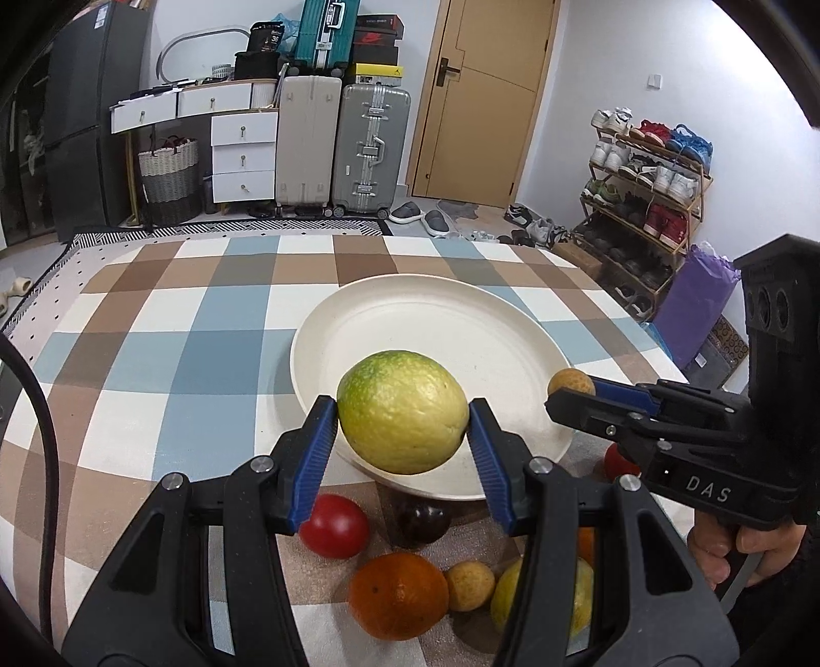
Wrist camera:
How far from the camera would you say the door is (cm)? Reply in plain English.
It's about 173.3 cm away.
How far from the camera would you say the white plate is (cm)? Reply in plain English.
It's about 27.2 cm away.
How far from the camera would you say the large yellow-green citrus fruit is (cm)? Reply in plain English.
It's about 9.8 cm away.
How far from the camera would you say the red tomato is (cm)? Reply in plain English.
It's about 10.8 cm away.
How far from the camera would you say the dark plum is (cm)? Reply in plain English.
It's about 12.3 cm away.
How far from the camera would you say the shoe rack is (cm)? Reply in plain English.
It's about 114.5 cm away.
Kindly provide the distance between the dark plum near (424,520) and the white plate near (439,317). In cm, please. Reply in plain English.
It comes to 17.7 cm.
